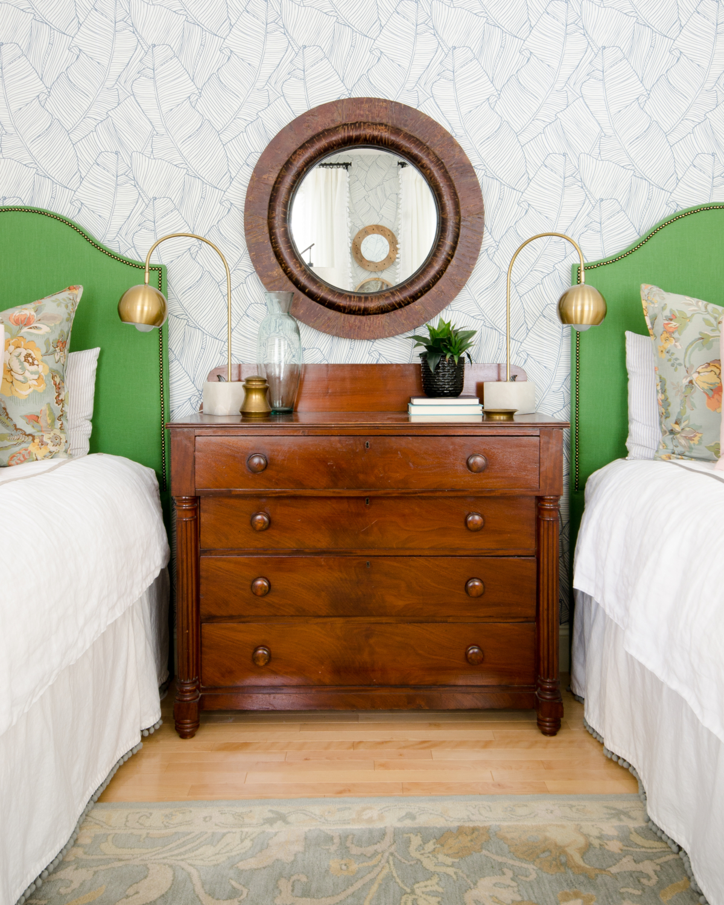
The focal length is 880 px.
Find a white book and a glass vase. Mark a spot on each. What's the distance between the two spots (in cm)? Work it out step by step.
White book: pixel (444, 409), depth ≈ 222.0 cm
Glass vase: pixel (280, 351), depth ≈ 237.6 cm
Gap across the image ≈ 46.0 cm
Depth gap = 237.6 - 222.0 = 15.6 cm
Straight-line distance = √(gap across the image² + depth gap²) = √(46.0² + 15.6²) = 48.6 cm
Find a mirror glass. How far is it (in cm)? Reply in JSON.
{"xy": [364, 209], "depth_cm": 250.2}
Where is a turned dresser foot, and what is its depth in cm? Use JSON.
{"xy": [186, 709], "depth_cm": 217.7}
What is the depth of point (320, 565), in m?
2.166
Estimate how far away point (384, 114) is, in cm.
248.6
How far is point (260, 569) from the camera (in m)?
2.171
